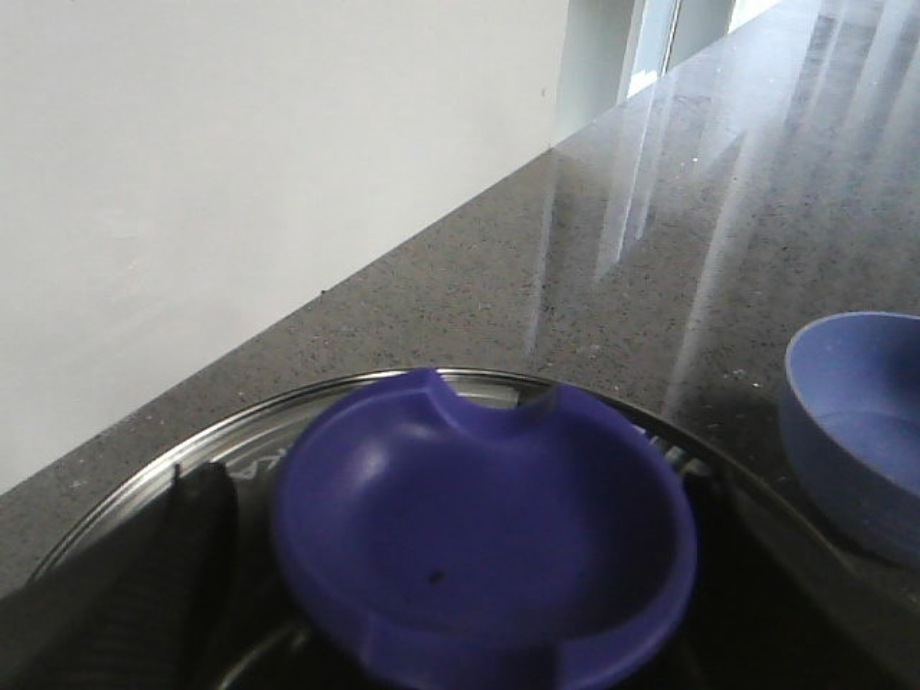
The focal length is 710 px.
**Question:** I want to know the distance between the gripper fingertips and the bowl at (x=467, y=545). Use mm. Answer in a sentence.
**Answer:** The gap from the gripper tips to the bowl at (x=467, y=545) is around 15 millimetres.

